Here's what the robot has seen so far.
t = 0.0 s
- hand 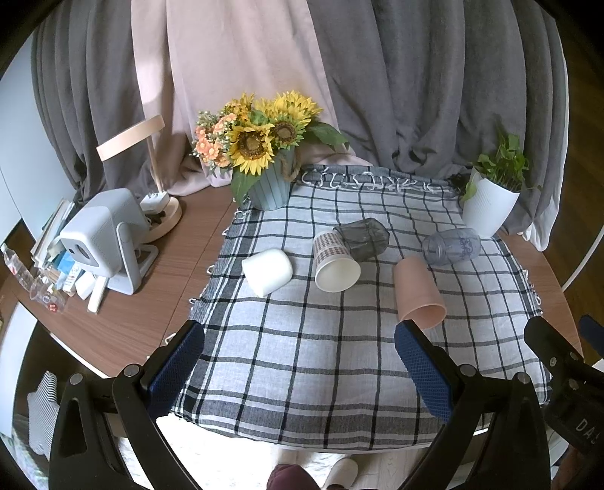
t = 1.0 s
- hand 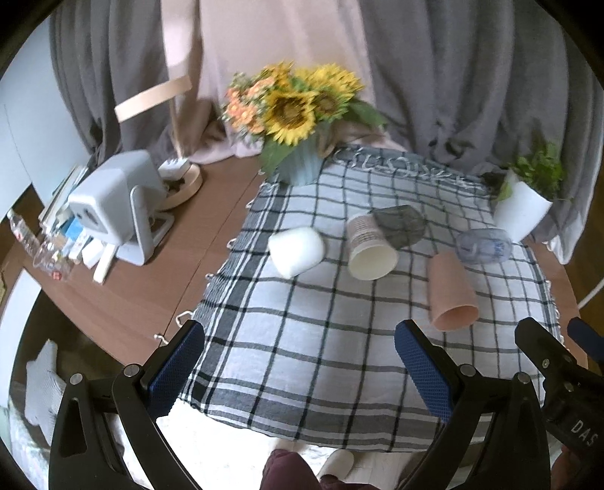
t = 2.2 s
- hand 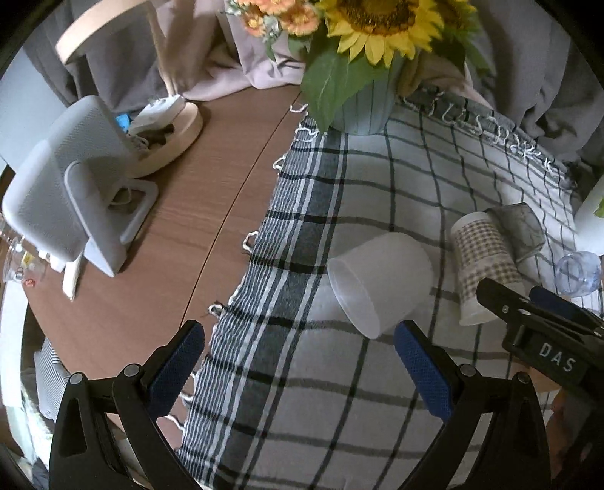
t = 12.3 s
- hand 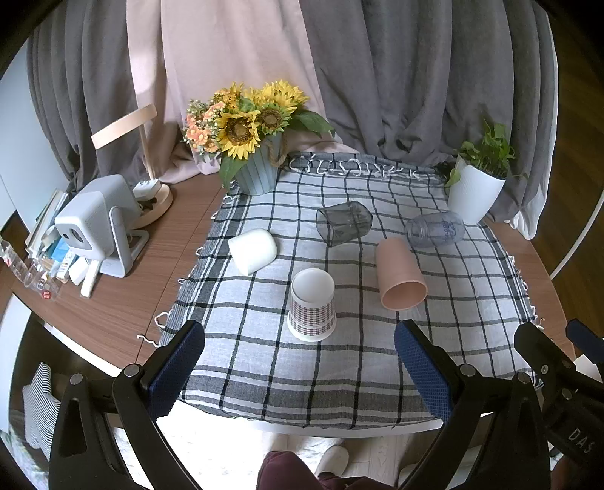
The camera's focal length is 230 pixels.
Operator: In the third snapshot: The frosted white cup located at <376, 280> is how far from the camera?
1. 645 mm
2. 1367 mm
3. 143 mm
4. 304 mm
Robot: 3
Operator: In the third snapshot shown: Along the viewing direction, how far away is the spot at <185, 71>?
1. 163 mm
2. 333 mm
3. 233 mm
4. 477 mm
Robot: 2
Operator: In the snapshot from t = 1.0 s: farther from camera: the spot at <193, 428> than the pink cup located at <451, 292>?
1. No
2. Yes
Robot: 2
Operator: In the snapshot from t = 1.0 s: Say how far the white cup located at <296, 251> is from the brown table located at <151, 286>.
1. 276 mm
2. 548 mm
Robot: 1
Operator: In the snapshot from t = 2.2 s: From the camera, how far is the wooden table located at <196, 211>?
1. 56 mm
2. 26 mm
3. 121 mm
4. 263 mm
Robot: 4
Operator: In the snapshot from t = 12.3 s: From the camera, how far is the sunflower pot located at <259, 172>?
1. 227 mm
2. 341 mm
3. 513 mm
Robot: 3
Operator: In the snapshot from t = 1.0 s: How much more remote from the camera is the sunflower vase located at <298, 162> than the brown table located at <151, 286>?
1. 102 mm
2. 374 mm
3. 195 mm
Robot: 1
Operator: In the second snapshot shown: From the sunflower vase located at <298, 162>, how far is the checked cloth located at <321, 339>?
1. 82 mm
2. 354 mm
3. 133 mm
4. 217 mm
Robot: 2
